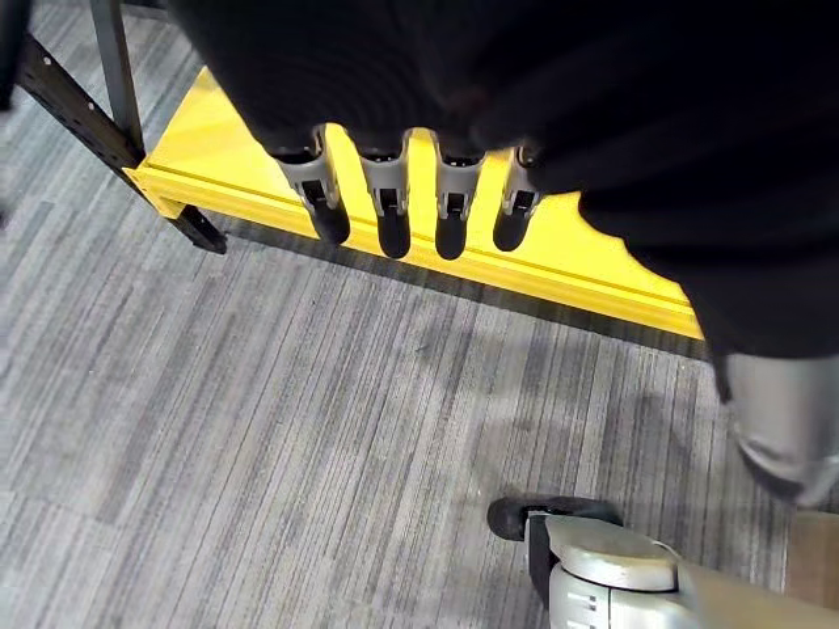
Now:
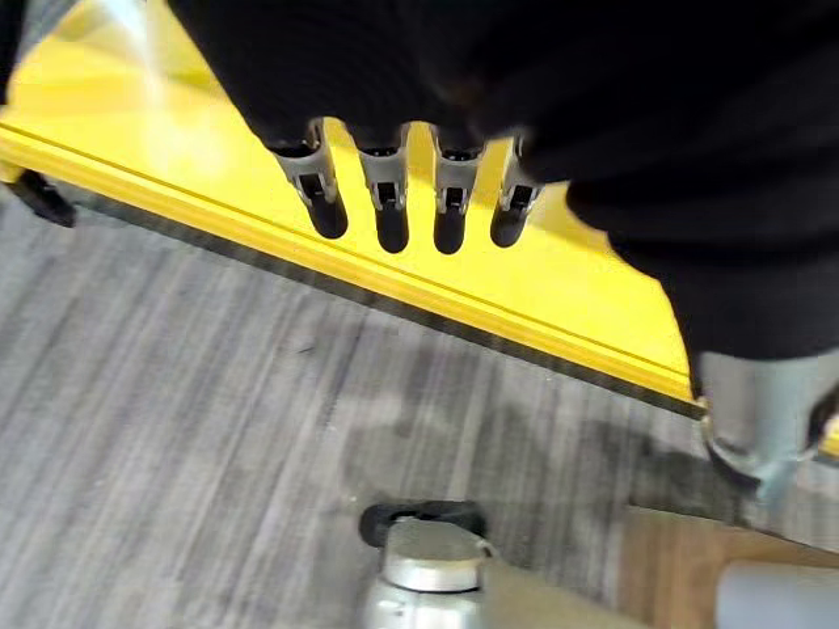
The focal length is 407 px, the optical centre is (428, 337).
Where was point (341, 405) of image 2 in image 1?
[460, 399]
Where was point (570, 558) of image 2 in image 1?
[727, 565]
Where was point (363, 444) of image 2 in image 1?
[485, 437]
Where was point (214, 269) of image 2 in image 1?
[338, 279]
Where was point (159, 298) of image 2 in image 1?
[297, 308]
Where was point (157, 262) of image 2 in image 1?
[293, 278]
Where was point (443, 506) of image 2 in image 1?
[573, 502]
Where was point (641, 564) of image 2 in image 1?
[812, 571]
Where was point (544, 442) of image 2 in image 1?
[685, 436]
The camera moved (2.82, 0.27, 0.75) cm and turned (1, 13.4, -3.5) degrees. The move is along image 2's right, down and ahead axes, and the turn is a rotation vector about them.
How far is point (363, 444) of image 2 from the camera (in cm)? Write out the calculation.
Same point in image 1: (485, 437)
Lens distortion: small
With the camera's turn undone = (485, 437) rotated by (-1, -13.4, 3.5) degrees = (383, 445)
Shift in x = 383 - 363 = 20 px
Pixels from centre = 383 - 428 = -45 px
Depth = (focal length * move right - pixels from centre * move ahead) / shift = (407 * 2.82 - (-45) * 0.75) / 20 = (1147.74 - (-33.75)) / 20 = 1181.49 / 20 = 59.1 cm
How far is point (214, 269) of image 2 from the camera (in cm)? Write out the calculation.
Same point in image 1: (338, 279)
Lens distortion: small
With the camera's turn undone = (338, 279) rotated by (-1, -13.4, 3.5) degrees = (235, 273)
Shift in x = 235 - 214 = 21 px
Pixels from centre = 235 - 428 = -193 px
Depth = (focal length * move right - pixels from centre * move ahead) / shift = (407 * 2.82 - (-193) * 0.75) / 21 = (1147.74 - (-144.75)) / 21 = 1292.49 / 21 = 61.5 cm
